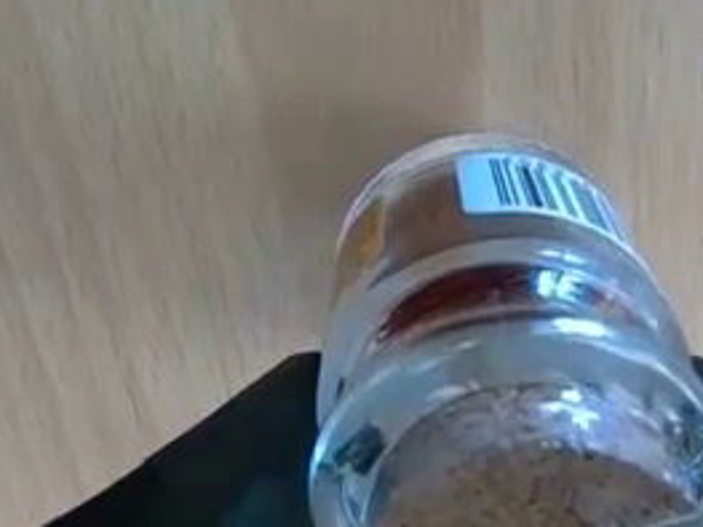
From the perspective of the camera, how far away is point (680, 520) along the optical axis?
0.234 ft

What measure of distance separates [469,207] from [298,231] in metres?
0.048

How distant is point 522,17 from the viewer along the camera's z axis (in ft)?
0.399

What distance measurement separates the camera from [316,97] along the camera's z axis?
129 mm

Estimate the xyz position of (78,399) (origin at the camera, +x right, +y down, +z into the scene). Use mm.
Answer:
(-47, 23, 153)

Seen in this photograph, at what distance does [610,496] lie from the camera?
7.0 cm

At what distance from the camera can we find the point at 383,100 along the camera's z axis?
0.128 meters

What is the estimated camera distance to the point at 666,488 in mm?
70

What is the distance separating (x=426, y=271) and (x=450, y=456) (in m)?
0.022

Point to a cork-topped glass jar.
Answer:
(514, 424)

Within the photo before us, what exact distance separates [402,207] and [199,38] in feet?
0.149

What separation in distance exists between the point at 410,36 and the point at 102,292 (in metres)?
0.065

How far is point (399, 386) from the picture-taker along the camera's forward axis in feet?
0.250

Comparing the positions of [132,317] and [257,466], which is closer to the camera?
[257,466]

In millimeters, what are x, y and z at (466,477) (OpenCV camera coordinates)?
(9, 17, 70)

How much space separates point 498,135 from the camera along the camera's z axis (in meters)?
0.127

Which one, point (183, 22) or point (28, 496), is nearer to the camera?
point (183, 22)

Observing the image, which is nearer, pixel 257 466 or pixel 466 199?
pixel 257 466
